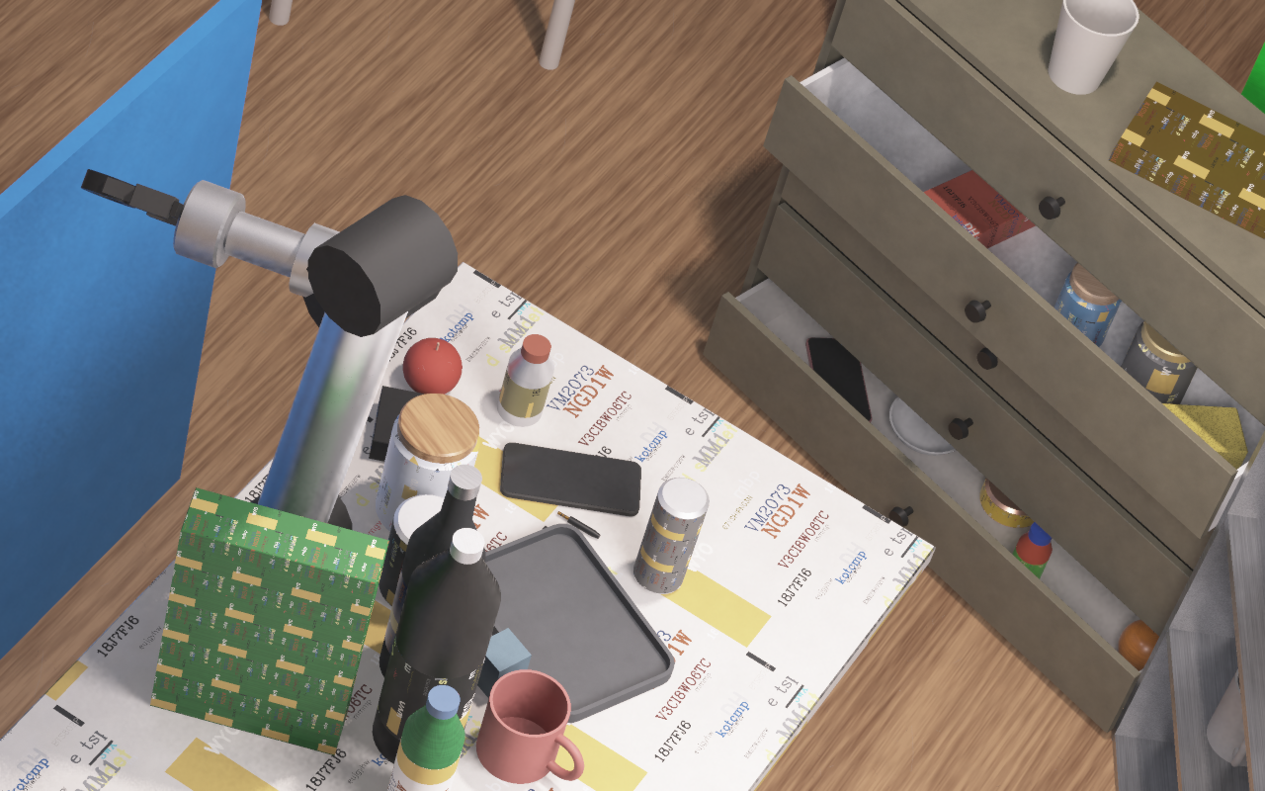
1. Checking: how far is the jar seen at 426,450 from the tray seen at 576,620 in m? Tell me briefly.
The distance is about 0.24 m.
2. What depth does the camera see the tray seen at 576,620 at in m? Tell me briefly.
3.81 m or so.
3. With the surface at 1263,285 as zero, what's the depth of the surface at 760,157 in m? Tell me briefly.
Roughly 0.96 m farther from the camera.
4. What depth does the camera see the jar seen at 426,450 at in m? Tell me briefly.
Around 3.73 m.
